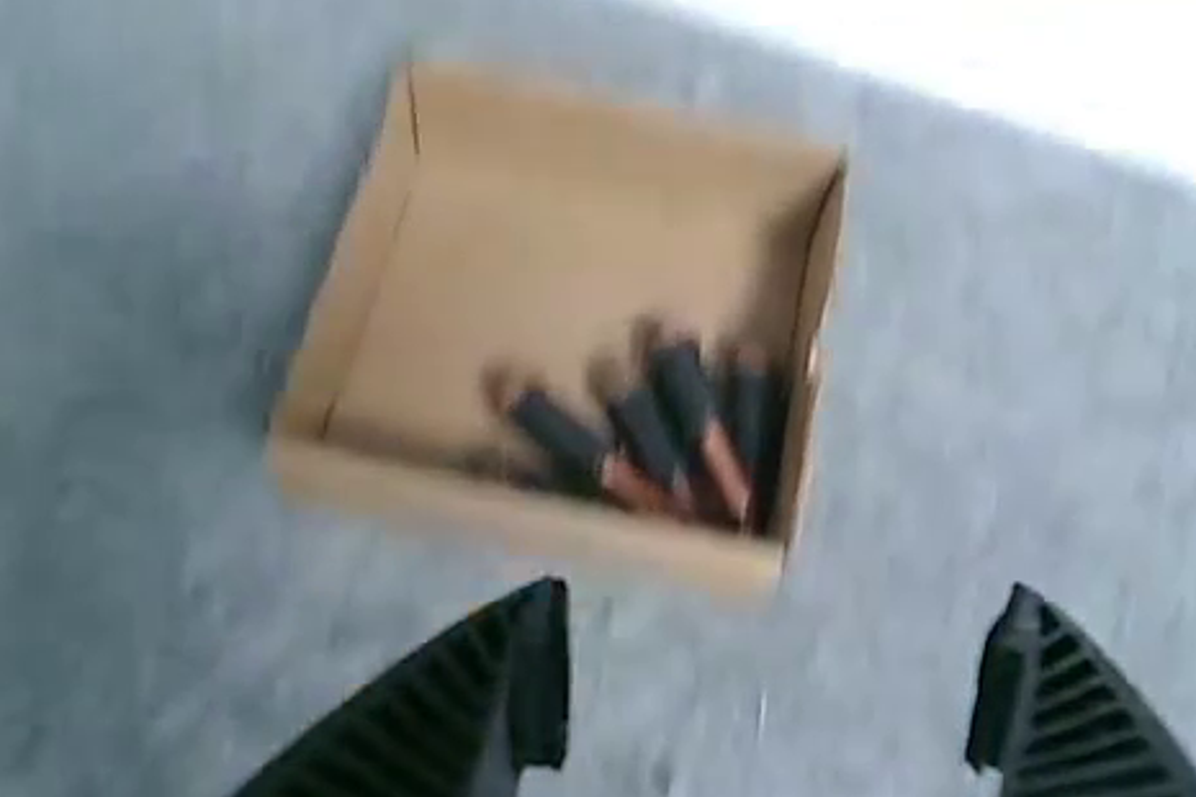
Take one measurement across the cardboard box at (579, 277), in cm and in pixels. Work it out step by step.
Real size ≈ 15.1 cm
Endpoints: (518, 549), (619, 103)
Size in the image = √((619 − 518)² + (549 − 103)²) = 457 px
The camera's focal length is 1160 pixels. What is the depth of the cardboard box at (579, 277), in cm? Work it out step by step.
Depth = focal length × real size / size in the image = 1160 × 15.1 / 457 = 38.3 cm
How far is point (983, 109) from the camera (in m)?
0.464
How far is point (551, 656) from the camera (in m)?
0.120
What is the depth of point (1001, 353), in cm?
41.9
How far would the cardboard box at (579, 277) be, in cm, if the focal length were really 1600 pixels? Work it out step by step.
Depth = focal length × real size / size in the image = 1600 × 15.1 / 457 = 52.9 cm
